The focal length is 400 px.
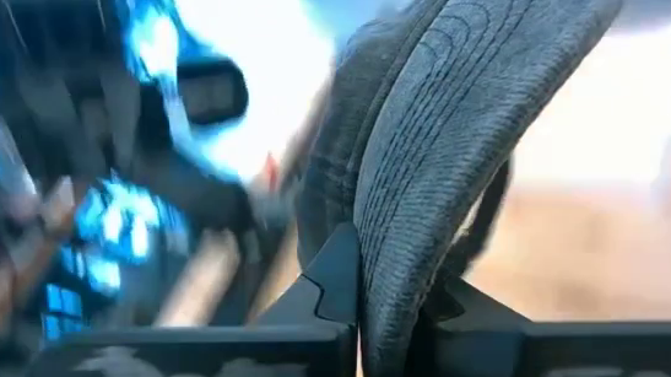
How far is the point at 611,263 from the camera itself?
1.166 ft

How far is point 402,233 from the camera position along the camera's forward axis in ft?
0.246

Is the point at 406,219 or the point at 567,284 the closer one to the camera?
the point at 406,219

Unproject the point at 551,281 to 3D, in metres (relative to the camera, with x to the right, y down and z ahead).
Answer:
(0.203, 0.088, 0.375)

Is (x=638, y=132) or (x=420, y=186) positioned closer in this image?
(x=420, y=186)

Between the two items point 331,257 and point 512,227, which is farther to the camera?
point 512,227

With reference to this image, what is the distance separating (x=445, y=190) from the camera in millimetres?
70

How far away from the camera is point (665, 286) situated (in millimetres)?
325

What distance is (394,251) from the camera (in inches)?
2.96

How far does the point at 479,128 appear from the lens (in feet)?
0.230

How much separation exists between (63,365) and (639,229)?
0.440 metres

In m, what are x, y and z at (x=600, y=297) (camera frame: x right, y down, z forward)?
(0.231, 0.095, 0.346)

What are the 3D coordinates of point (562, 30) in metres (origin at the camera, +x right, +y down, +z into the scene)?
(0.040, -0.028, 0.070)

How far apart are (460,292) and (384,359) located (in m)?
0.018

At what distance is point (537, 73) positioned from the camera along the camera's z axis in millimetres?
67

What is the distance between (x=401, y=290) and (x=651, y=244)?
1.250ft

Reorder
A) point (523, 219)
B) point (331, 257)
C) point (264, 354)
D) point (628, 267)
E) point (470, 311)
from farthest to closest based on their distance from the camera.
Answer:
point (523, 219) > point (628, 267) > point (331, 257) > point (470, 311) > point (264, 354)

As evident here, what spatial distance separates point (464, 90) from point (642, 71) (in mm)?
462

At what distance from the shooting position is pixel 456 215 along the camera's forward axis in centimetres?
6.9

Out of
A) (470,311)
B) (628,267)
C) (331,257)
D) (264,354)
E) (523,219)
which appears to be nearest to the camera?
(264,354)

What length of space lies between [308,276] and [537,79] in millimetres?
53

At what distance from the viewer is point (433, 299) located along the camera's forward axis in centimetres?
6.6

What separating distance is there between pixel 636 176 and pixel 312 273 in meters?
0.420
